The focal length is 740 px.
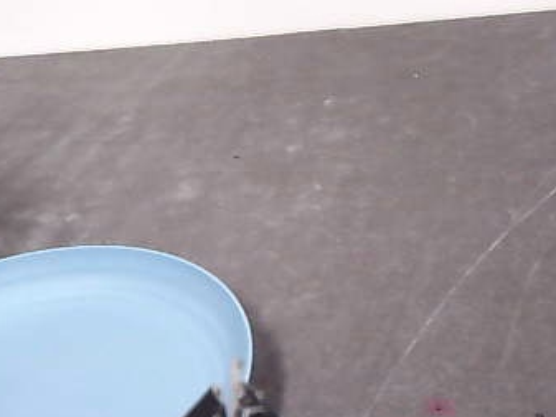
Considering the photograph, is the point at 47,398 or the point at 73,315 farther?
the point at 73,315

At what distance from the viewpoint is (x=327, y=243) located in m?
0.407

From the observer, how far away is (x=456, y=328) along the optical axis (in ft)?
1.087

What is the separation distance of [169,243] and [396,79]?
0.270 meters

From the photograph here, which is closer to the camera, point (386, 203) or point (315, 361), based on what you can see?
point (315, 361)

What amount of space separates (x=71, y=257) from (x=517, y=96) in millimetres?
340

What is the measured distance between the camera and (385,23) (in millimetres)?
746

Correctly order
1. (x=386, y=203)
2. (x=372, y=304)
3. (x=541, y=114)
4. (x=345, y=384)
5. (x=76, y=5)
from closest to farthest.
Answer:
(x=345, y=384)
(x=372, y=304)
(x=386, y=203)
(x=541, y=114)
(x=76, y=5)

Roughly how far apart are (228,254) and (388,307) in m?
0.101

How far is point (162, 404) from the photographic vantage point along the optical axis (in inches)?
11.86

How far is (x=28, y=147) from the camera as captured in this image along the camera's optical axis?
57.9cm

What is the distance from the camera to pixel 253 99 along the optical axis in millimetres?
613

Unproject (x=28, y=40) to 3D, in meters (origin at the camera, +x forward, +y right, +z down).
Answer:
(0.806, -0.270, -0.182)

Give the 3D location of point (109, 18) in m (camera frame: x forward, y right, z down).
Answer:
(0.783, -0.176, -0.197)

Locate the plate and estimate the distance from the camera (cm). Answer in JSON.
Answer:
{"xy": [5, 396], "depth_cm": 31.4}

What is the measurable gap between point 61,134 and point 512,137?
0.340 metres

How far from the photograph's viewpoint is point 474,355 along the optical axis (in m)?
0.316

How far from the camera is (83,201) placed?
484 millimetres
